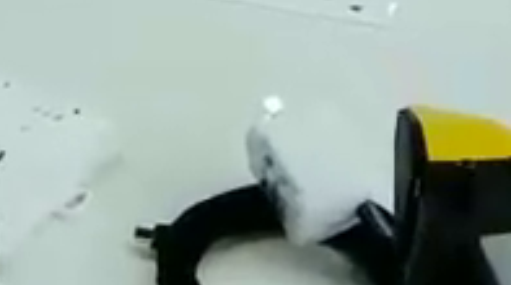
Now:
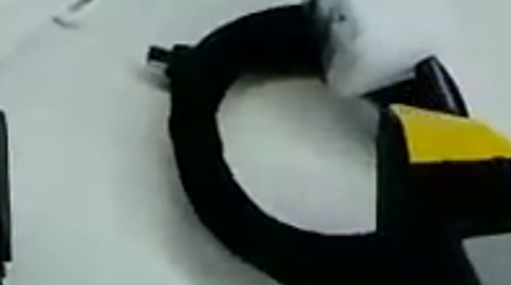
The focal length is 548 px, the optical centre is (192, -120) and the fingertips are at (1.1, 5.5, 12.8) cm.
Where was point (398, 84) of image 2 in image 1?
[347, 230]
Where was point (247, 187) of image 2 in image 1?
out of view
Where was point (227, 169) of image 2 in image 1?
out of view
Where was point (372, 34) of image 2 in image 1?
[311, 190]
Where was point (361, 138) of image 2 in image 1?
[324, 274]
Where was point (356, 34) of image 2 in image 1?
[298, 192]
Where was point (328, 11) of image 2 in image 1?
[274, 180]
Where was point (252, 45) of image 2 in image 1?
[221, 218]
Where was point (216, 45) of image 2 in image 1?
[190, 221]
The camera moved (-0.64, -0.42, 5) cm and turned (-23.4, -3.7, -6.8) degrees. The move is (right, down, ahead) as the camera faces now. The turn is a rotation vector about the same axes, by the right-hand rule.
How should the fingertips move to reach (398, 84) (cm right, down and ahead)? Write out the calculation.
In image 1: (347, 230)
Lens distortion: too large to triangulate
Depth ≈ 15.5 cm
Right of the camera ≈ 6.4 cm
Down from the camera ≈ 6.4 cm
Offset = (right, down, depth) − fingertips = (6.4, 6.4, 15.5) − (1.1, 5.5, 12.8) = (5.3, 0.9, 2.7) cm
If I closed now, would that point be between the fingertips? no
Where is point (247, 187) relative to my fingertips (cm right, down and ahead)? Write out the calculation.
In image 1: out of view, so can't triangulate
Depth ≈ 14.1 cm
Right of the camera ≈ 1.6 cm
Down from the camera ≈ 9.0 cm
Offset = (right, down, depth) − fingertips = (1.6, 9.0, 14.1) − (1.1, 5.5, 12.8) = (0.5, 3.5, 1.3) cm
If I closed now, would that point be between the fingertips? no
